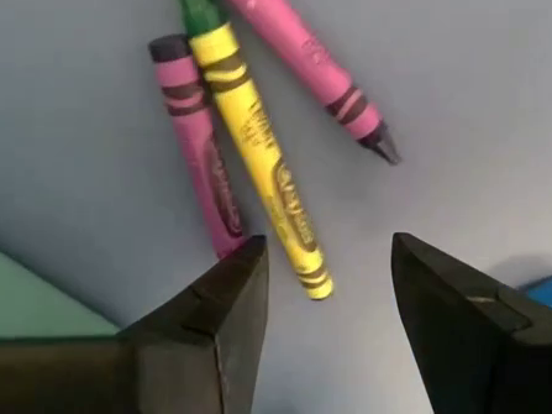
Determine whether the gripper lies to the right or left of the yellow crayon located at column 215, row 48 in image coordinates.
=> Right.
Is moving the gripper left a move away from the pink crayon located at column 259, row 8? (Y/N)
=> N.
